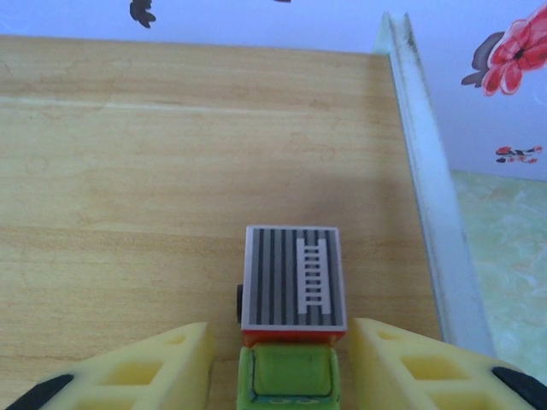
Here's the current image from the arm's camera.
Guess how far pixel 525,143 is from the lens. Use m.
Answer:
0.501
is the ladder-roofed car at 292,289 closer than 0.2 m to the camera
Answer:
Yes.
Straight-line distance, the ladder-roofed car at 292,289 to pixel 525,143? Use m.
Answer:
0.571
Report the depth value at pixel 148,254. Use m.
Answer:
0.129
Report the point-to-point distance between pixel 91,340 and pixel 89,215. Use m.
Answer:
0.050
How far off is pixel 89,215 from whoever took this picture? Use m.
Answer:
0.136
